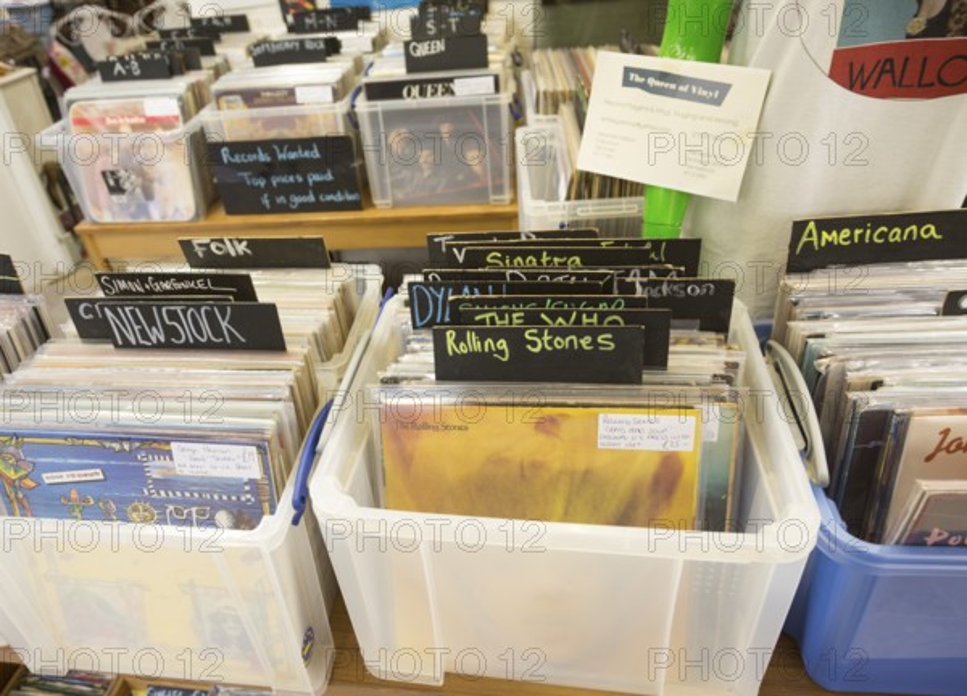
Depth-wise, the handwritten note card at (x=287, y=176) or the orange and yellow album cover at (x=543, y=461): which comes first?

Looking at the handwritten note card at (x=287, y=176) and the orange and yellow album cover at (x=543, y=461), the camera sits closer to the orange and yellow album cover.

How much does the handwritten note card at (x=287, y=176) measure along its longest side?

The maximum extent of the handwritten note card at (x=287, y=176) is roughly 0.9ft.

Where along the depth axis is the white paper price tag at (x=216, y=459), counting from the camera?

The range from the camera to the white paper price tag at (x=216, y=459) is 3.1ft.

